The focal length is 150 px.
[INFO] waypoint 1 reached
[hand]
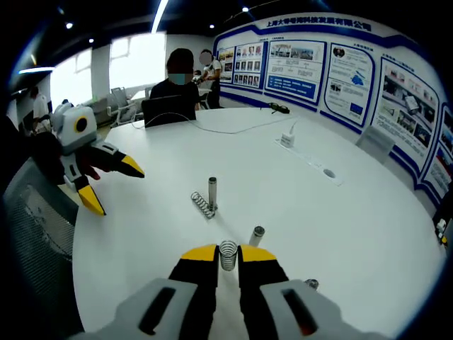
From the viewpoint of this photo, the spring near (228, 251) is 11.5 centimeters away.
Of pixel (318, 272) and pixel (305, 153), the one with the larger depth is pixel (305, 153).
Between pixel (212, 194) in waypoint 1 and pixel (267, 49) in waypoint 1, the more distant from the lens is pixel (267, 49) in waypoint 1.
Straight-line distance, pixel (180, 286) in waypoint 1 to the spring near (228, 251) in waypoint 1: 6.9 centimeters.
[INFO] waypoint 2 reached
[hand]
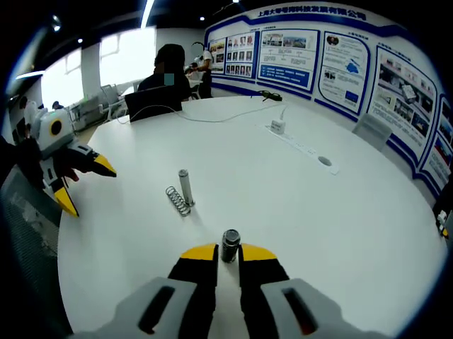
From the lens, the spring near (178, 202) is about 20.3 centimeters away.
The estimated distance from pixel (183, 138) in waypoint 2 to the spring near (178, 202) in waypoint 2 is 21.1 centimeters.
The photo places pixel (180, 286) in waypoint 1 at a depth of 5.0 centimeters.
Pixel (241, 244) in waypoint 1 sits 18.6 centimeters from the camera.
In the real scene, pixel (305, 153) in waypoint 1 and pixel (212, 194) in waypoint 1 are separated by 35.5 centimeters, point to point.
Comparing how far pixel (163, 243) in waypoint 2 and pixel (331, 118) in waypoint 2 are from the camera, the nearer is pixel (163, 243) in waypoint 2.
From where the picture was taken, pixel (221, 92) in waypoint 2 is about 362.3 centimeters away.
